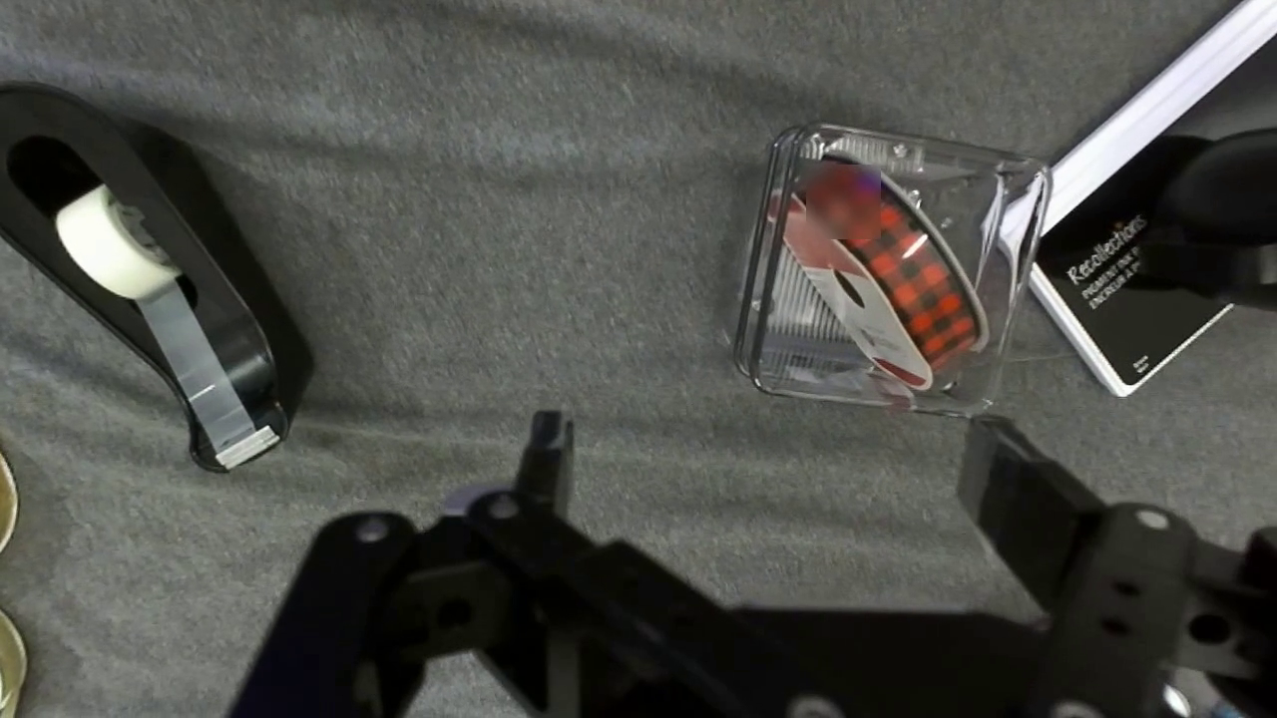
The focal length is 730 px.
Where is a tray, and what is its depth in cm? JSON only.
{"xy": [798, 324], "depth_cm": 29.9}
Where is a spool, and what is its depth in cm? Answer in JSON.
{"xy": [913, 284], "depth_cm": 25.2}
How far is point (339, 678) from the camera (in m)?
0.08
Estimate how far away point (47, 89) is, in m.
0.26
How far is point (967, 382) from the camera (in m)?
0.29
